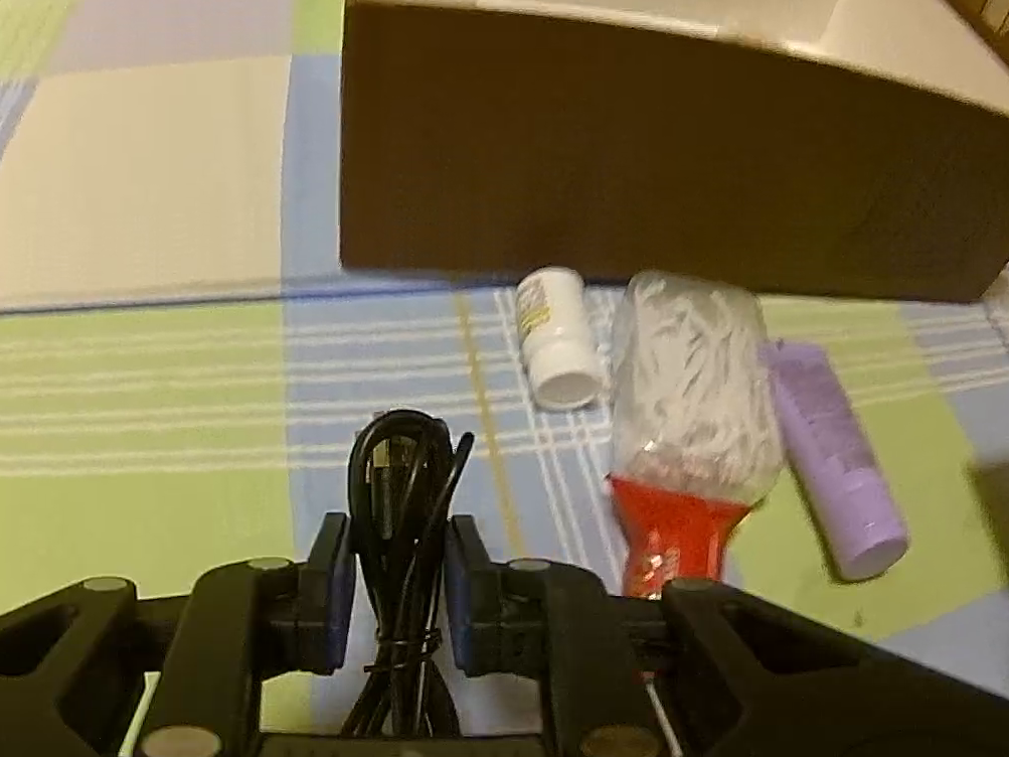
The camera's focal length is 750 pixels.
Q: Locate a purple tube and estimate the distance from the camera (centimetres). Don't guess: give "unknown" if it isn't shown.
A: (x=836, y=456), 23.7 centimeters
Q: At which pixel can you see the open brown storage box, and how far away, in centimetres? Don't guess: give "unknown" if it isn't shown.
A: (x=675, y=164), 25.3 centimeters
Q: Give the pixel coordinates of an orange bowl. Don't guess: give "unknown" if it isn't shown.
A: unknown
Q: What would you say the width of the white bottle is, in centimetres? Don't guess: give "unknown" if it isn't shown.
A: 2.7 centimeters
